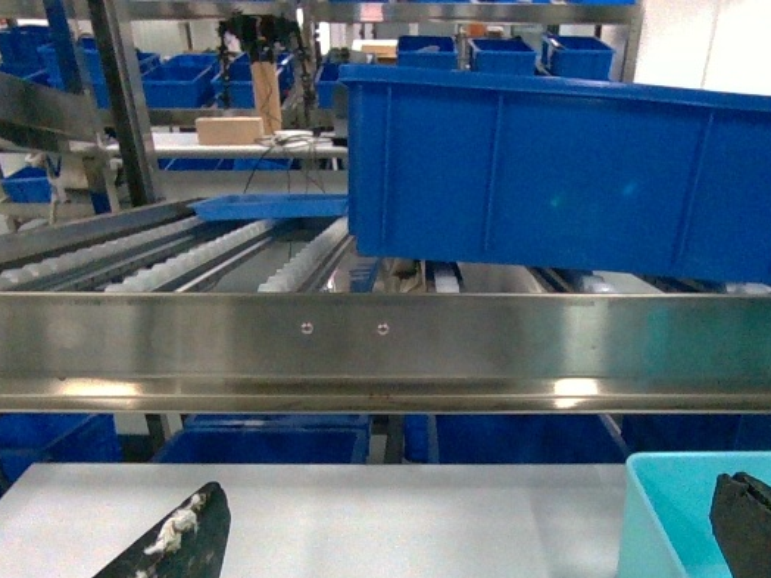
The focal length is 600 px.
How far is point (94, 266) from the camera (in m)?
0.774
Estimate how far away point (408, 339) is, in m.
0.461
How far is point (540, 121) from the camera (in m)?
0.536
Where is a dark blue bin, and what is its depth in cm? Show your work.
Pixel: (652, 183)
Edges: (588, 268), (601, 83)
Apparent span = sqrt((601 - 588)**2 + (268 - 83)**2) = 185 px
True span ~ 17.0 cm
Depth = focal length * true span / apparent span = 600 * 17.0 / 185 = 55.1 cm
